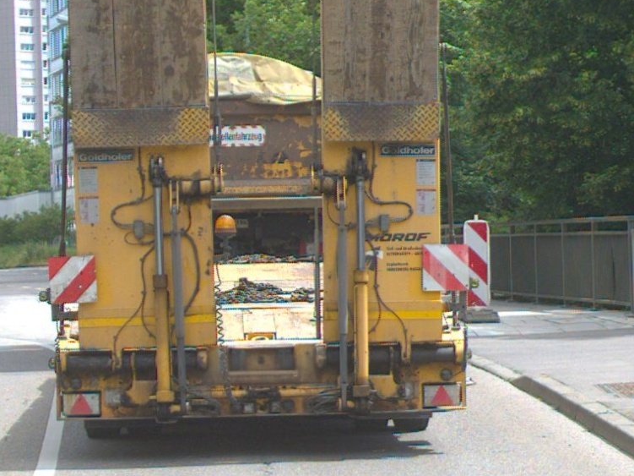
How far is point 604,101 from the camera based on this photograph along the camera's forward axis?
41.1 metres

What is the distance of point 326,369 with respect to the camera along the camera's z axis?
689 inches

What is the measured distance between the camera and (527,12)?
42.4m

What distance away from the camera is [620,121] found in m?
40.2

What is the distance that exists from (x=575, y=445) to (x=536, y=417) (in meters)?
2.64

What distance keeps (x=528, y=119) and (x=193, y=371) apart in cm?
2395

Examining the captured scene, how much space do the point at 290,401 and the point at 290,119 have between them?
36.5ft

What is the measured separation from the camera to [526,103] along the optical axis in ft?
135

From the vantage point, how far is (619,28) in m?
40.8

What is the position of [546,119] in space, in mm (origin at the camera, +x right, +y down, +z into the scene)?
(3226, -1649, 40560)

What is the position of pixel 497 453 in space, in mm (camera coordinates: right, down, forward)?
(1120, 1325, 17888)

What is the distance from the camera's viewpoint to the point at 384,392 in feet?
56.5

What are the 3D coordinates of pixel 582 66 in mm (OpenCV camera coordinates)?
(3836, -2469, 41887)

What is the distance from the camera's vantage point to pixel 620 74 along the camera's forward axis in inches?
1563

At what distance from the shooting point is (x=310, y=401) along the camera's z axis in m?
17.4
